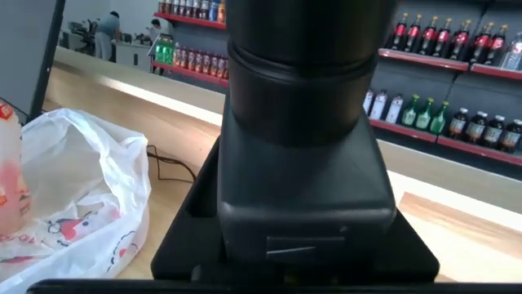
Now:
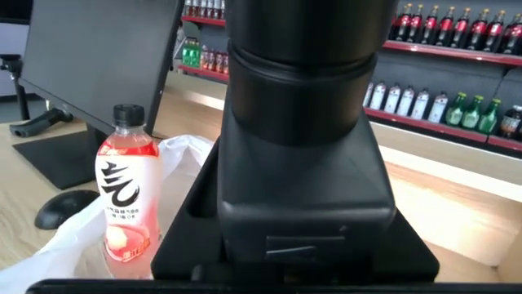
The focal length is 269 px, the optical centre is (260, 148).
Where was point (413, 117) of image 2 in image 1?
[371, 117]
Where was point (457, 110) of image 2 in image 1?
[411, 111]
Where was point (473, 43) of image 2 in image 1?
[424, 48]
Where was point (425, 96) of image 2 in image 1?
[382, 98]
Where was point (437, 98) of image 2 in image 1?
[394, 99]
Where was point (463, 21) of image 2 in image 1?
[415, 27]
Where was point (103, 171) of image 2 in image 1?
out of view
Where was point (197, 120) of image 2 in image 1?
[121, 106]
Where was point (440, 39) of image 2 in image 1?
[395, 43]
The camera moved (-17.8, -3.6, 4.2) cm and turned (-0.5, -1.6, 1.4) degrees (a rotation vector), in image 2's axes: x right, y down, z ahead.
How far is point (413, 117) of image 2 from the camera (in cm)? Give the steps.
In image 1: (371, 117)
Lens distortion: small
With the camera's turn undone = (371, 117) rotated by (0.5, 1.6, -1.4) degrees = (379, 111)
Disparity in x = 379 - 413 = -34 px
Pixels from centre = 379 - 260 = 119 px
Depth = (focal length * move right - pixels from centre * move ahead) / disparity = (269 * (-17.8) - 119 * 4.2) / (-34) = (-4788.2 - 499.8) / (-34) = -5288 / (-34) = 155.5 cm
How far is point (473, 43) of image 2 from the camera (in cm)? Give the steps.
In image 1: (424, 48)
Lens distortion: small
With the camera's turn undone = (424, 48) rotated by (0.5, 1.6, -1.4) degrees = (432, 39)
Disparity in x = 432 - 473 = -41 px
Pixels from centre = 432 - 260 = 172 px
Depth = (focal length * move right - pixels from centre * move ahead) / disparity = (269 * (-17.8) - 172 * 4.2) / (-41) = (-4788.2 - 722.4) / (-41) = -5510.6 / (-41) = 134.4 cm
